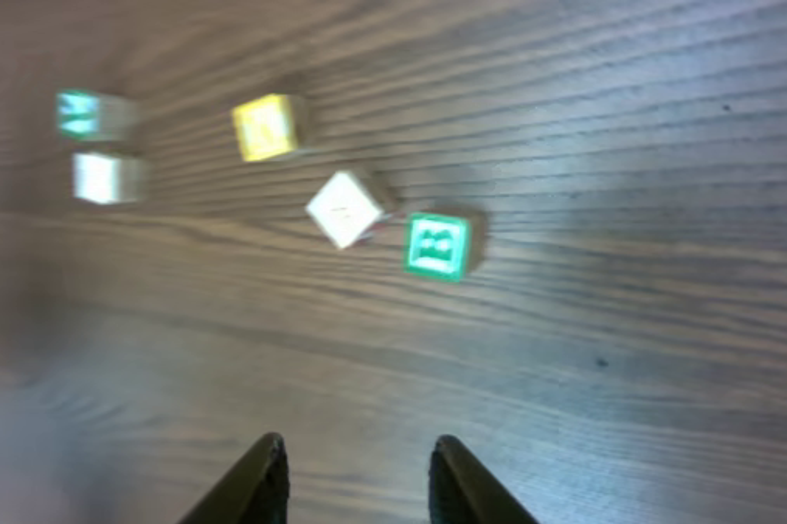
If a finger tracing straight across the picture must touch the green-faced block @ [438, 245] before the yellow block @ [261, 117], does it start from the right or left? Answer: Right.
From the camera's angle, does the green-faced block @ [438, 245] head right if it's pushed away from the yellow block @ [261, 117]? Answer: Yes.
